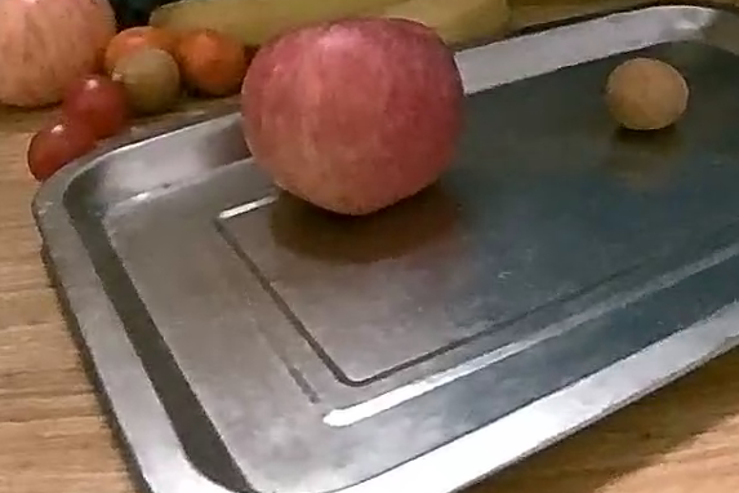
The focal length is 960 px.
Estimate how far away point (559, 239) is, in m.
0.27
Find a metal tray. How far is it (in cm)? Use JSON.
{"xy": [301, 377], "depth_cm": 22.7}
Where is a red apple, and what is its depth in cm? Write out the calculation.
Location: (351, 109)
Edges: (245, 135), (463, 99)
Apparent size = √((463 - 245)² + (135 - 99)²) = 221 px
Real size ≈ 6.4 cm
Depth = focal length · real size / apparent size = 960 · 6.4 / 221 = 27.8 cm
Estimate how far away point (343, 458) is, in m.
0.20
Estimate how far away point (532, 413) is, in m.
0.19
